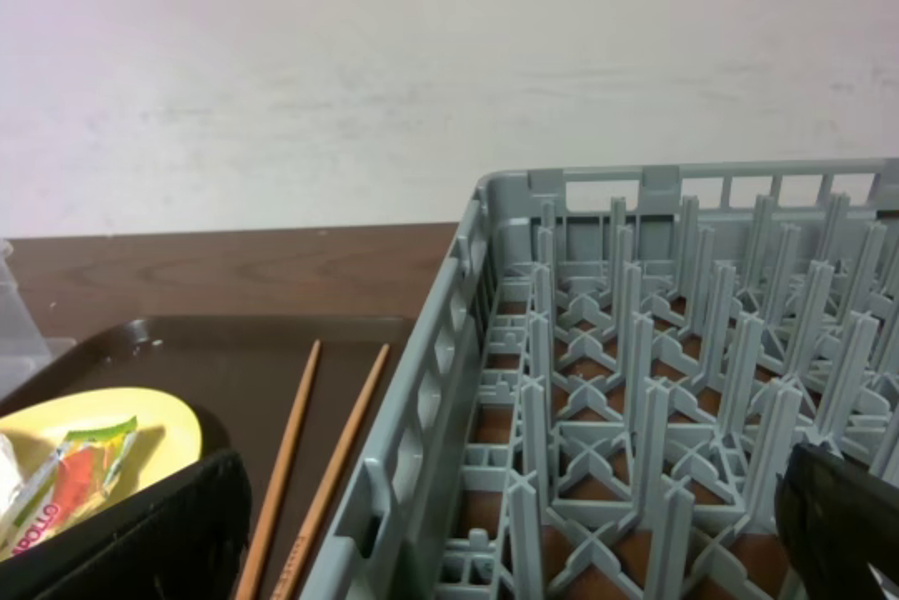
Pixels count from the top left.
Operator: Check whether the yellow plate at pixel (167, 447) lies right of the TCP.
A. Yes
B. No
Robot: B
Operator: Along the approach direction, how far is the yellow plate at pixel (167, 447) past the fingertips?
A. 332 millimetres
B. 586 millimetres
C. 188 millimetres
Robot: C
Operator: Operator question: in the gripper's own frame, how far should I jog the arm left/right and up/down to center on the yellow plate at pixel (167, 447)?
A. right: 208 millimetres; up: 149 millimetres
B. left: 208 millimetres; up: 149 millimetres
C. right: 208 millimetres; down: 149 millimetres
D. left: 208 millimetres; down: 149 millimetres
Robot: D
